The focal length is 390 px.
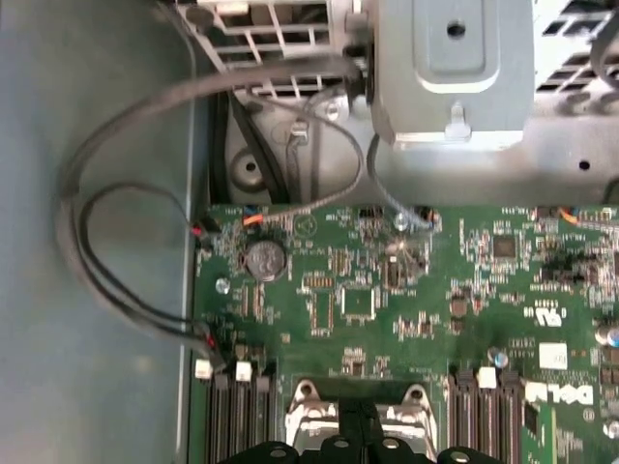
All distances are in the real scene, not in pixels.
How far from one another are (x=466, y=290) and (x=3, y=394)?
18.6 centimetres

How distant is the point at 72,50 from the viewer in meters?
0.12

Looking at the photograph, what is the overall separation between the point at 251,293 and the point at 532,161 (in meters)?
0.17

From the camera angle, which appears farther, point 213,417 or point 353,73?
point 213,417

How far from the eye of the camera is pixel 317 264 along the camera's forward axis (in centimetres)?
20.4

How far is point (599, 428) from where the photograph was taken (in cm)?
18.4

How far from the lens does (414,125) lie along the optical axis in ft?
0.40

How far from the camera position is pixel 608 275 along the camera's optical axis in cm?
18.9

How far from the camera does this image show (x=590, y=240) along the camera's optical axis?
7.51 inches

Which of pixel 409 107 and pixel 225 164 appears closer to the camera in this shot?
pixel 409 107

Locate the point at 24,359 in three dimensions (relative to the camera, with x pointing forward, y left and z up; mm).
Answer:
(103, 77, -33)

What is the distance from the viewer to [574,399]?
18.6 cm

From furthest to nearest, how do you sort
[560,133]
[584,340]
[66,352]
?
[560,133], [584,340], [66,352]

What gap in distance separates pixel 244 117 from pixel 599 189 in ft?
0.66

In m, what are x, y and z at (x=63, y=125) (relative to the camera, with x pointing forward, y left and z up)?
(0.117, 0.075, 0.034)

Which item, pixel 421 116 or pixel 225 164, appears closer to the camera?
pixel 421 116

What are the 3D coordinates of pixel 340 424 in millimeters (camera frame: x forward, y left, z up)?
(125, -10, -62)

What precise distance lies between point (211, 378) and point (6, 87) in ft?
0.48

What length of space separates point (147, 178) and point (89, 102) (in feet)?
0.14

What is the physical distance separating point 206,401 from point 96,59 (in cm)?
16.5

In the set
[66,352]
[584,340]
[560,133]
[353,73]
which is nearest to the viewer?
[66,352]

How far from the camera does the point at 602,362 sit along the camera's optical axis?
186 mm

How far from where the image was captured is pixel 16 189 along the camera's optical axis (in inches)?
3.93
